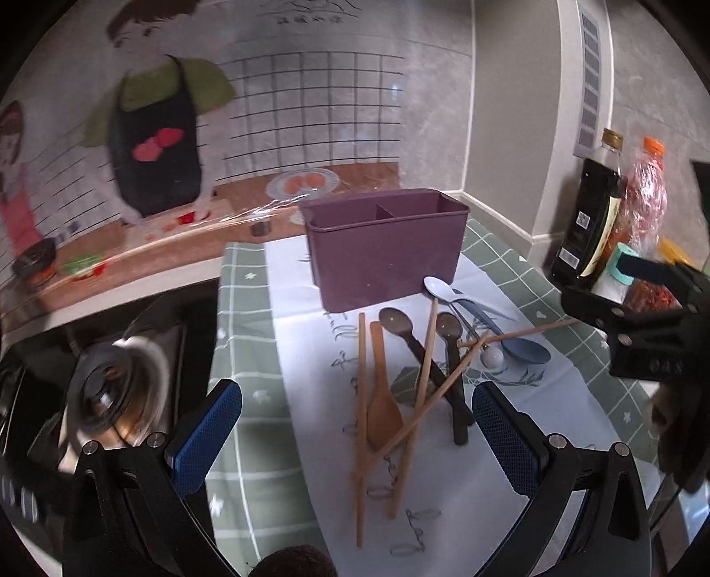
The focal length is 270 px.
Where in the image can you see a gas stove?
(115, 391)

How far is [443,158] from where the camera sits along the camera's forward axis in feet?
1.46

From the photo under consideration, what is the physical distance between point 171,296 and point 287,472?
0.990 feet

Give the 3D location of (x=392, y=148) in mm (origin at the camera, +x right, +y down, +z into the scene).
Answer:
(61, -255, 407)

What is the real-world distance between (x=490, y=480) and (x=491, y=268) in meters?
0.30

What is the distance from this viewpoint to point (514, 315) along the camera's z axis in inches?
12.06

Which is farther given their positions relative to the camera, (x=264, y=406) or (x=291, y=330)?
(x=291, y=330)

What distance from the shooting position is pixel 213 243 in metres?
0.40

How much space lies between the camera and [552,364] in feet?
0.79

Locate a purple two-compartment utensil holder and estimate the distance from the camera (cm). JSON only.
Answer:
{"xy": [385, 249], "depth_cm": 27.9}

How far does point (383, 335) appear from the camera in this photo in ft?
0.94

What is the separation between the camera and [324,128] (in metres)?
0.35

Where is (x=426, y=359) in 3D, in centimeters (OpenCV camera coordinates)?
(6.7, 5.6, 24.9)

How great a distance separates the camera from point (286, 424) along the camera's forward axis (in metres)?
0.21

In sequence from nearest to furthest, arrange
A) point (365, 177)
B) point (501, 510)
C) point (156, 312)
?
point (501, 510) < point (156, 312) < point (365, 177)

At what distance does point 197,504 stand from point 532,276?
482 mm

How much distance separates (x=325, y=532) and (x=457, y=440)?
0.12 metres

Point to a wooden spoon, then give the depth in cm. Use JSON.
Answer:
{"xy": [383, 400], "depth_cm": 22.4}

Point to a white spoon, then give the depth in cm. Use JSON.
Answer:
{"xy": [439, 287], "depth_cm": 31.5}

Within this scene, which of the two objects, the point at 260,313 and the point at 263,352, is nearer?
the point at 263,352

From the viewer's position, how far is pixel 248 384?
0.22m

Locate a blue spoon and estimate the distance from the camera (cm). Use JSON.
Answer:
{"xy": [526, 351], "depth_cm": 25.7}
